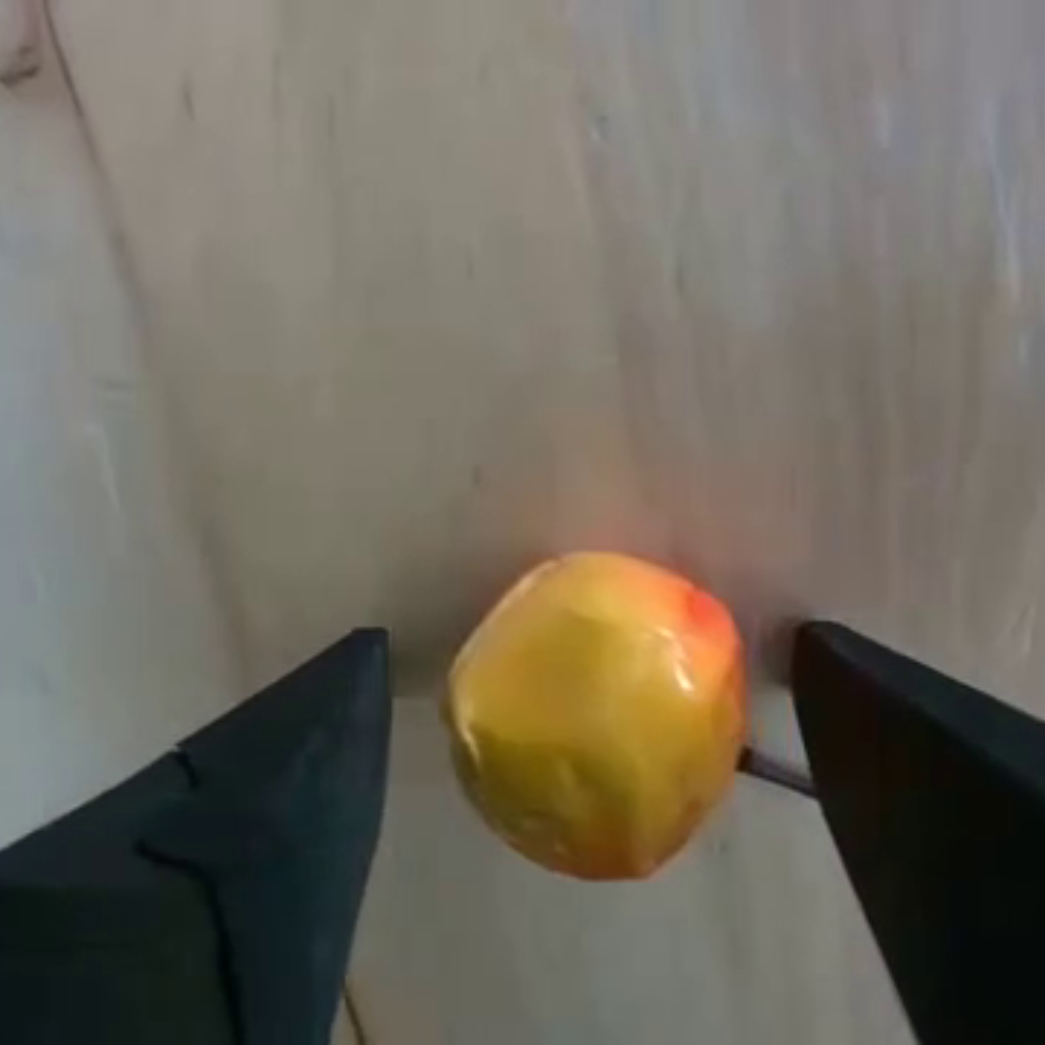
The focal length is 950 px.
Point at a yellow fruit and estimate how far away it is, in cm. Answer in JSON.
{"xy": [593, 709], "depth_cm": 8.6}
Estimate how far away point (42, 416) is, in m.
0.098
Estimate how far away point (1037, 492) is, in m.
0.104
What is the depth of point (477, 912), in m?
0.127
